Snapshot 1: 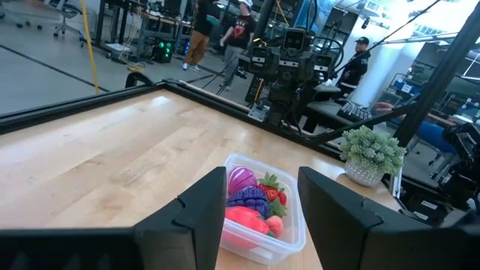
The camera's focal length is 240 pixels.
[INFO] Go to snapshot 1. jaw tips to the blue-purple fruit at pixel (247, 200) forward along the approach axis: 18 cm
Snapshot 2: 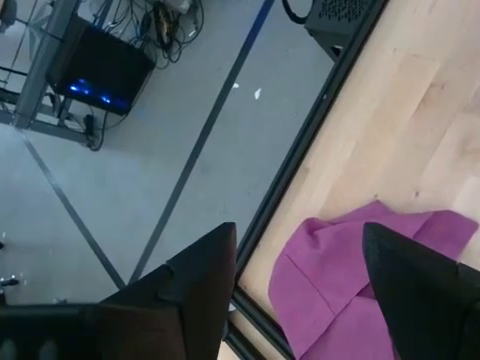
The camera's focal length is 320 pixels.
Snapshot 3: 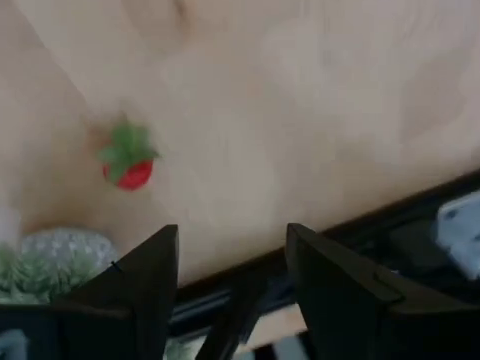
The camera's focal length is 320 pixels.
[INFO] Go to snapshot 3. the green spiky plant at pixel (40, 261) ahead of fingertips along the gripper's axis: 7 cm
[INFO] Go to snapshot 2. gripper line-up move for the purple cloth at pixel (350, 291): right: 8 cm, then down: 20 cm
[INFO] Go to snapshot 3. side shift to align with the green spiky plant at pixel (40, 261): left: 11 cm
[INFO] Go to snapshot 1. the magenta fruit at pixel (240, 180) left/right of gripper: left
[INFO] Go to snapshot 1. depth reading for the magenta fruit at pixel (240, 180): 36 cm
